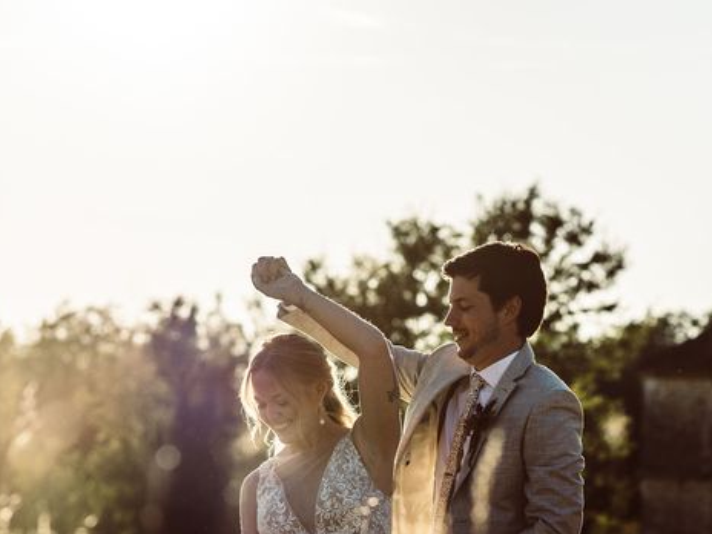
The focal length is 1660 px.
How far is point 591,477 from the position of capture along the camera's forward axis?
42.6 m

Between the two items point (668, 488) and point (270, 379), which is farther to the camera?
point (668, 488)

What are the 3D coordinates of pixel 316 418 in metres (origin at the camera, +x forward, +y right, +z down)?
(5.58, -0.13, 0.51)

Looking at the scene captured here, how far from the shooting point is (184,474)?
1613 inches

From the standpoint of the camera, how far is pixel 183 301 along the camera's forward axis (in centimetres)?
5239

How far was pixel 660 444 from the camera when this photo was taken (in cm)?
4105

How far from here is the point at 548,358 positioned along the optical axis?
32495 millimetres

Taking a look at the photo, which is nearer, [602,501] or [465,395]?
[465,395]

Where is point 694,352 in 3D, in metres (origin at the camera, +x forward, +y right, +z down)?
(40.56, 8.32, 2.10)

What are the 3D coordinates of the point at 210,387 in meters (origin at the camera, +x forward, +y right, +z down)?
(47.10, -4.10, 3.41)

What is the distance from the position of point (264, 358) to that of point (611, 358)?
3278 cm

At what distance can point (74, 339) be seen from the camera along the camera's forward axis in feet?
189

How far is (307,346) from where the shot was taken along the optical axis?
546 centimetres

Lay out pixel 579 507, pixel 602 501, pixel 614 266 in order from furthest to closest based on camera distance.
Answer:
1. pixel 602 501
2. pixel 614 266
3. pixel 579 507

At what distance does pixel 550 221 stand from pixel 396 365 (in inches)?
1229

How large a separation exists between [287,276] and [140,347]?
1858 inches

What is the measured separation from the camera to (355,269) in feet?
125

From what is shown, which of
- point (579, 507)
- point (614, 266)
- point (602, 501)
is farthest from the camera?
point (602, 501)

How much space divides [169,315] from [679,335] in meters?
30.8

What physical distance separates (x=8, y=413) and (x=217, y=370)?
24.6ft

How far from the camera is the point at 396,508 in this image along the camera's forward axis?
5635 millimetres

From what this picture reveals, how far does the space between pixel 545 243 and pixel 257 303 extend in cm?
885
